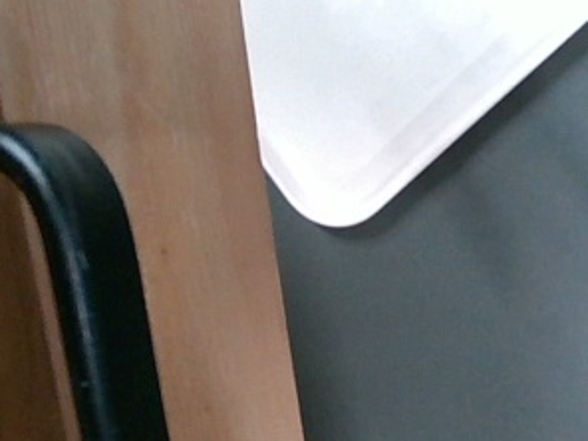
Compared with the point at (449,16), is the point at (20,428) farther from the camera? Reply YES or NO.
NO
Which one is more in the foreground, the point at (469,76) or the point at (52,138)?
point at (52,138)
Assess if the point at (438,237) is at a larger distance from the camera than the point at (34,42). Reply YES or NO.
YES
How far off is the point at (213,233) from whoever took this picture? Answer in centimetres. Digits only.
19.8
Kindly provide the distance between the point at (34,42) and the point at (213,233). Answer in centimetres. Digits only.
6.2
